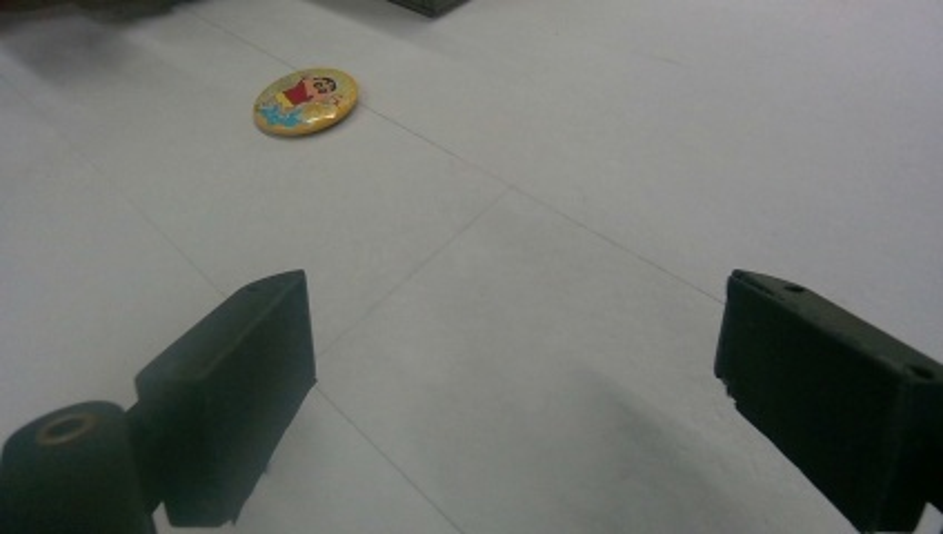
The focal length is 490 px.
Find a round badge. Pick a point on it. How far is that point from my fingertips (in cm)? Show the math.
Where the fingertips would meet: pixel (508, 294), depth ≈ 11.2 cm
Round badge: pixel (305, 103), depth ≈ 19.5 cm
Forward = object depth - fingertip depth = 19.5 - 11.2 = 8.3 cm
Right of the fingertips ≈ -7.6 cm
Down from the fingertips ≈ -7.2 cm
Straight-line distance = √(forward² + right² + down²) = √(8.3² + (-7.6)² + (-7.2)²) = 13.4 cm
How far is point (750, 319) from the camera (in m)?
0.08
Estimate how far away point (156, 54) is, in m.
0.24
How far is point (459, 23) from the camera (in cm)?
24.5
